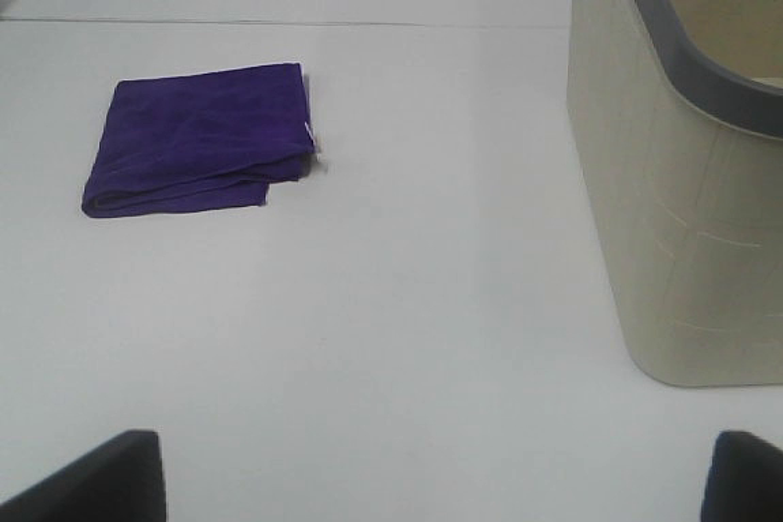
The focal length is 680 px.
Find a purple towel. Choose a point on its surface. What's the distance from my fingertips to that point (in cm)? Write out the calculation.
Where the fingertips would meet: pixel (437, 480), depth ≈ 12.0 cm
Purple towel: pixel (198, 142), depth ≈ 54.2 cm
Ahead = object depth - fingertip depth = 54.2 - 12.0 = 42.2 cm
Right of the fingertips ≈ -18.8 cm
Down from the fingertips ≈ -15.9 cm
Total distance = √(ahead² + right² + down²) = √(42.2² + (-18.8)² + (-15.9)²) = 48.9 cm
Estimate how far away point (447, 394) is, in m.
0.41
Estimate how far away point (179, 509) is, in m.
0.37
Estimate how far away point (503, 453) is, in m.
0.39
